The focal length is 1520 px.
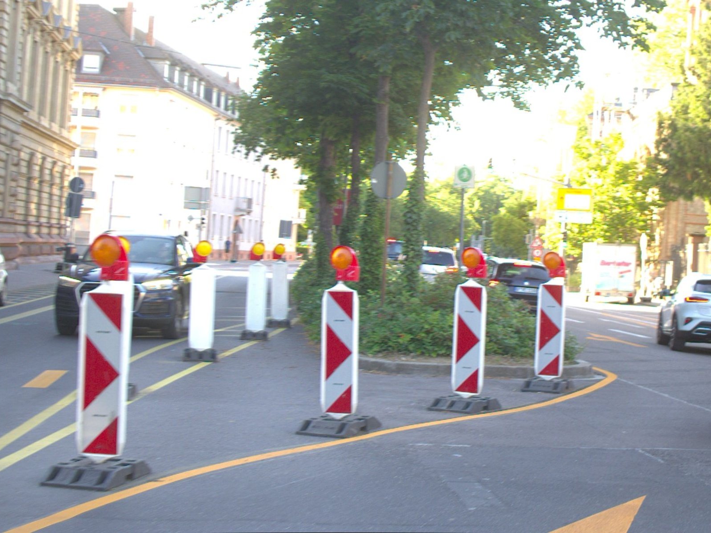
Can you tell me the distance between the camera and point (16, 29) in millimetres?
49413

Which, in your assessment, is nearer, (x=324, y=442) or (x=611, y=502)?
(x=611, y=502)

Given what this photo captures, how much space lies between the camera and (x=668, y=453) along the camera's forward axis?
11840 mm

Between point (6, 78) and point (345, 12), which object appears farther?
point (6, 78)

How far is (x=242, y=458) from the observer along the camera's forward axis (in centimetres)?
1061

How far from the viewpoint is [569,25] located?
21.8 meters

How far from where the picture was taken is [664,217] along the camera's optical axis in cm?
7440

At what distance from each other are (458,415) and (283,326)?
13595mm

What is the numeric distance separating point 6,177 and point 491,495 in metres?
41.7

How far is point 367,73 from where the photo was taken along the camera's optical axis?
31.6 m

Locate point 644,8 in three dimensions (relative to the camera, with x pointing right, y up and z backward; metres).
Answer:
(3.92, 3.48, -20.73)

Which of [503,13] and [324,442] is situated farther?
[503,13]

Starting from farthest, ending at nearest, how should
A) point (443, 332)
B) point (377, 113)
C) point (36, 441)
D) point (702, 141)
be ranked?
1. point (702, 141)
2. point (377, 113)
3. point (443, 332)
4. point (36, 441)

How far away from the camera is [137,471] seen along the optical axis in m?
9.41

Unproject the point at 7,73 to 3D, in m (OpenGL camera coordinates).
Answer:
(-11.32, 6.23, -49.34)

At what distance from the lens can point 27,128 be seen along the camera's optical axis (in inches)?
2040

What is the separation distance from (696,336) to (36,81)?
38090mm

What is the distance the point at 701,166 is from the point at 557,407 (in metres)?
41.8

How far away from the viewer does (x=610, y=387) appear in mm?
17070

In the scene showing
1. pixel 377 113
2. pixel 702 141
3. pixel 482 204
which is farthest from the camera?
pixel 702 141

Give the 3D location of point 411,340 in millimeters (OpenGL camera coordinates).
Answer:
(721, -940, -19521)

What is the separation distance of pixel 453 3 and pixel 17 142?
33.4 meters

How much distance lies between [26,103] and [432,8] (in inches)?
1362
